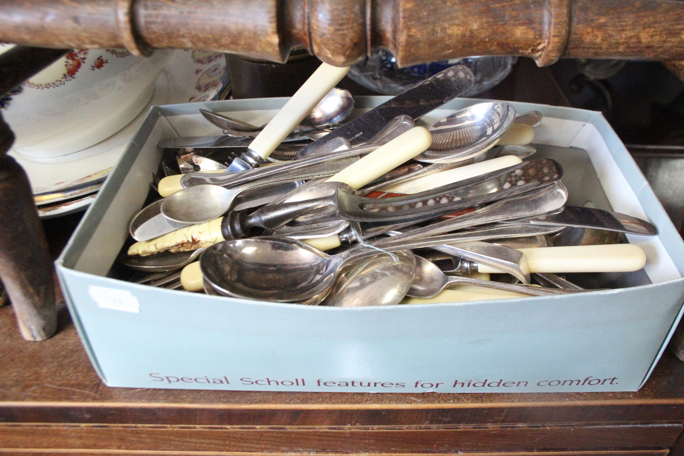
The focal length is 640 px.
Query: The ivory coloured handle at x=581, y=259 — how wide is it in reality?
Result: 0.014 m
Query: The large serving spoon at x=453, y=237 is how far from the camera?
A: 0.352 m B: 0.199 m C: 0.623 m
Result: A
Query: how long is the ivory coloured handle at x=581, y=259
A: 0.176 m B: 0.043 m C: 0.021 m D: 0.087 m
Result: D
